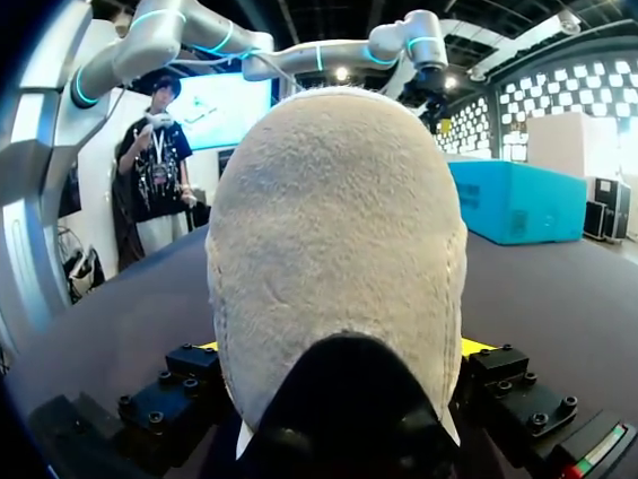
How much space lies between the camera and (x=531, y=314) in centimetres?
13.4

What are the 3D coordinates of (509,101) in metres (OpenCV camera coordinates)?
(4.580, -3.605, 3.727)

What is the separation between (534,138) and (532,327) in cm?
629.7

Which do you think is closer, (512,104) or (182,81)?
(182,81)

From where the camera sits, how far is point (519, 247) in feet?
0.94

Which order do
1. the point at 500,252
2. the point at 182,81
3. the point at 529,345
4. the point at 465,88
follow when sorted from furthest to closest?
the point at 465,88
the point at 182,81
the point at 500,252
the point at 529,345

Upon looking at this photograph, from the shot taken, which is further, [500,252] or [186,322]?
[500,252]

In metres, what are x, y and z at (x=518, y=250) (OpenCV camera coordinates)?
(0.316, 0.014, 0.280)

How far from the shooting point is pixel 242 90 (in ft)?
5.19

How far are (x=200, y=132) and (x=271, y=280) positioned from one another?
6.590 feet

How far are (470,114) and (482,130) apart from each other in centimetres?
71.6

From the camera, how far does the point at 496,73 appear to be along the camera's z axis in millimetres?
3692

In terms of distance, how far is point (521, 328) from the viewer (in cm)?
12.3

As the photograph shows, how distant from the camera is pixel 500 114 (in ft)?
13.69

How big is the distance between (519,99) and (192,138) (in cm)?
654.8

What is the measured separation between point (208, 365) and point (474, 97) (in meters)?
7.79

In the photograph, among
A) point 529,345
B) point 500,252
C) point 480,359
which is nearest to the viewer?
point 480,359

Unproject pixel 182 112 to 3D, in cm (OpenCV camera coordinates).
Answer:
(-115.1, -103.4, 151.3)

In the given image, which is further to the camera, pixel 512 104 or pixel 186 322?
pixel 512 104

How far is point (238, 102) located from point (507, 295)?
2.02m

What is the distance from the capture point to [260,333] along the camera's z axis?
0.05m

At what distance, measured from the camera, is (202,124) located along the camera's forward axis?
1.58m

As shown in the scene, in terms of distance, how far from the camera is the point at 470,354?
6.9 centimetres
